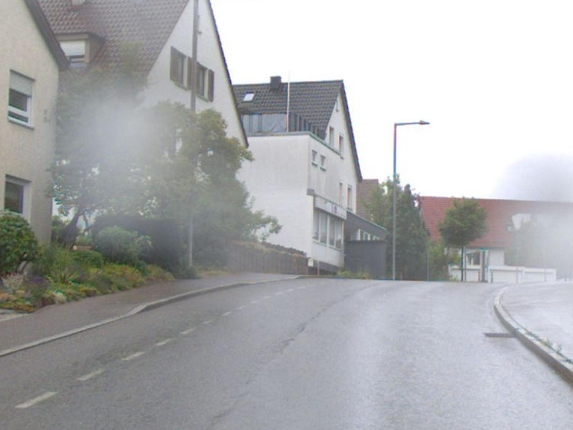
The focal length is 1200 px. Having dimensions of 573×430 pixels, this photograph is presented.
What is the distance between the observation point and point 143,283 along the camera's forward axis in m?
29.3

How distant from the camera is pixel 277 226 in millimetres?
49054

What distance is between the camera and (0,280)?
1022 inches

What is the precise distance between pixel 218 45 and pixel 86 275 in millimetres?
25745

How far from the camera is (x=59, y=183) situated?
1269 inches

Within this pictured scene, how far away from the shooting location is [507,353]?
1632cm

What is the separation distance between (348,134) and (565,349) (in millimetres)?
57070

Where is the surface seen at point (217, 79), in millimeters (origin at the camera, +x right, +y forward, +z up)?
(-2777, 50338, 5331)

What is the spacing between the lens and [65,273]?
25.7m

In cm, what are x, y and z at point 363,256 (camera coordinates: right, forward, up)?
(415, 6405, -211)

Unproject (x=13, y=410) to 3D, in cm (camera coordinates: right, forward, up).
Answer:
(-232, 1058, -160)

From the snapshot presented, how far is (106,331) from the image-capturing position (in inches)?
738

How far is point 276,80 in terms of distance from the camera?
71005mm

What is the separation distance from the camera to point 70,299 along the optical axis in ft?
76.1
